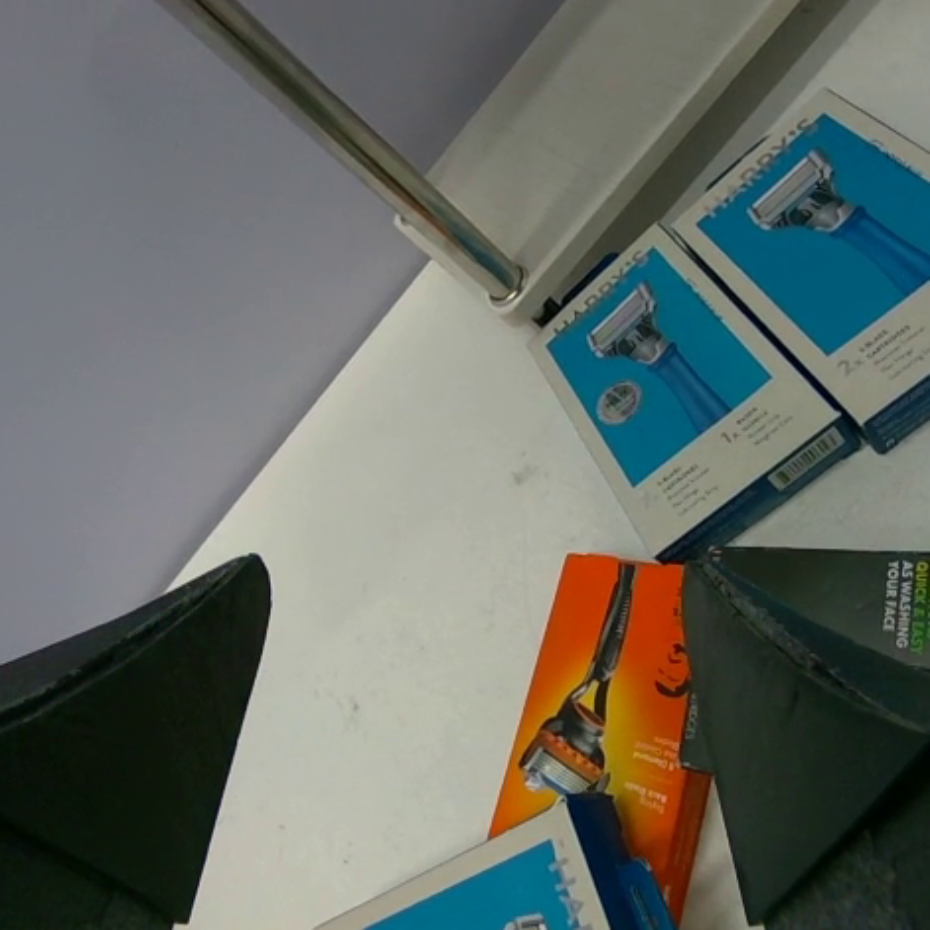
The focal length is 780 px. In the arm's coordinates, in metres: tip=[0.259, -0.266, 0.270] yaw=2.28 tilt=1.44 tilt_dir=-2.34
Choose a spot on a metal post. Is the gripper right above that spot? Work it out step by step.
Metal post: pixel (251, 48)
Going straight down, the gripper lands at: (855, 772)
Offset right in the image: about -0.132 m
Offset up in the image: about 0.286 m
Image right, in the arm's axes = (cos(yaw), sin(yaw)) = (cos(2.28), sin(2.28)) = (-0.651, 0.759)
Image up, in the arm's axes = (-sin(yaw), cos(yaw)) = (-0.759, -0.651)
Move = offset right * image right + offset up * image up = -0.132 * (-0.651, 0.759) + 0.286 * (-0.759, -0.651) = (-0.131, -0.286) m
Target = tip + move = (0.259, -0.266) + (-0.131, -0.286) = (0.128, -0.552) m
Distance to move = sqrt((-0.131)^2 + (-0.286)^2) = 0.315 m
Lined up (within 0.02 m)? 0.315 >= 0.02, so no
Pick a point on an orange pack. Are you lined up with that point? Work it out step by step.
Orange pack: pixel (607, 701)
Going straight down, the gripper lands at: (855, 772)
Offset right in the image: about -0.104 m
Offset up in the image: about 0.039 m
Image right, in the arm's axes = (cos(yaw), sin(yaw)) = (cos(2.28), sin(2.28)) = (-0.651, 0.759)
Image up, in the arm's axes = (-sin(yaw), cos(yaw)) = (-0.759, -0.651)
Move = offset right * image right + offset up * image up = -0.104 * (-0.651, 0.759) + 0.039 * (-0.759, -0.651) = (0.038, -0.104) m
Target = tip + move = (0.259, -0.266) + (0.038, -0.104) = (0.297, -0.370) m
Distance to move = sqrt(0.038^2 + (-0.104)^2) = 0.111 m
Lined up (within 0.02 m)? 0.111 >= 0.02, so no
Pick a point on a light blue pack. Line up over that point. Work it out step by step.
Light blue pack: pixel (891, 271)
Going straight down, the gripper lands at: (855, 772)
Offset right in the image: about 0.072 m
Offset up in the image: about 0.215 m
Image right, in the arm's axes = (cos(yaw), sin(yaw)) = (cos(2.28), sin(2.28)) = (-0.651, 0.759)
Image up, in the arm's axes = (-sin(yaw), cos(yaw)) = (-0.759, -0.651)
Move = offset right * image right + offset up * image up = 0.072 * (-0.651, 0.759) + 0.215 * (-0.759, -0.651) = (-0.210, -0.085) m
Target = tip + move = (0.259, -0.266) + (-0.210, -0.085) = (0.049, -0.351) m
Distance to move = sqrt((-0.210)^2 + (-0.085)^2) = 0.227 m
Lined up already (within 0.02 m)? 0.227 >= 0.02, so no
